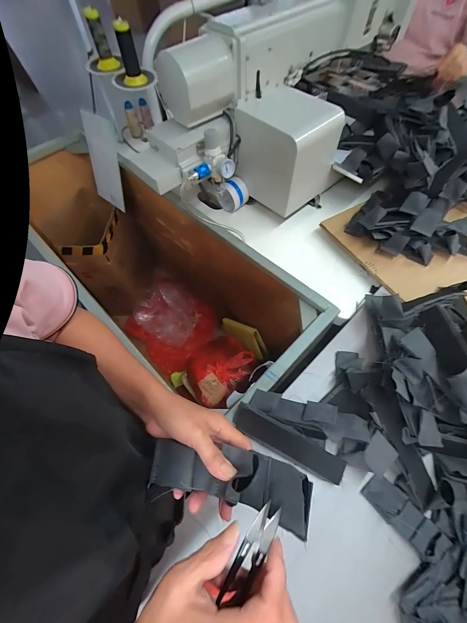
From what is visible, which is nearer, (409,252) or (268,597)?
(268,597)

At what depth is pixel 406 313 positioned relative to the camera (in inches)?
19.40

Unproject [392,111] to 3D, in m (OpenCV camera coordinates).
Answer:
(0.483, -0.606, 0.788)

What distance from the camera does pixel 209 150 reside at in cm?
66.1

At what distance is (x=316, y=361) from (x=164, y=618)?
43.9 centimetres

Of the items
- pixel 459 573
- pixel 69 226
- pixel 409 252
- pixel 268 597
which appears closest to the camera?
pixel 268 597

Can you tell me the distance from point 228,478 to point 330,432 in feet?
0.784

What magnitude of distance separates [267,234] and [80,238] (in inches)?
50.66

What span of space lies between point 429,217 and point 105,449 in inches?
29.68

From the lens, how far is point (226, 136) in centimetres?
71.9

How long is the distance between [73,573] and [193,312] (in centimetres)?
129.1

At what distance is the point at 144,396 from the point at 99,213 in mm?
1484

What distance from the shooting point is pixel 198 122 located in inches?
26.64

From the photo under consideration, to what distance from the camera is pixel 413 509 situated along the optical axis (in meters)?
0.411

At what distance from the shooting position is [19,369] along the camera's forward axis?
0.178 meters

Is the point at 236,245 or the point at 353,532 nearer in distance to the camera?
the point at 353,532

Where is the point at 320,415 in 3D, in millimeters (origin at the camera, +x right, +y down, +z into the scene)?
(145, 174, 435)

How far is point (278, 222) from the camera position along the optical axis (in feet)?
2.665

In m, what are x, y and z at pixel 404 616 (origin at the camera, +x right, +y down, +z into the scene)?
(0.228, 0.407, 0.347)

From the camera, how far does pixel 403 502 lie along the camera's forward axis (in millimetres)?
402

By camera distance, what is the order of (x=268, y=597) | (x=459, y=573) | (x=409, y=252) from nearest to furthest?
1. (x=268, y=597)
2. (x=459, y=573)
3. (x=409, y=252)

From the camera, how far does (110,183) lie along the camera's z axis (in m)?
1.139

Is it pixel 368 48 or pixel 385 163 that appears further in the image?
pixel 368 48
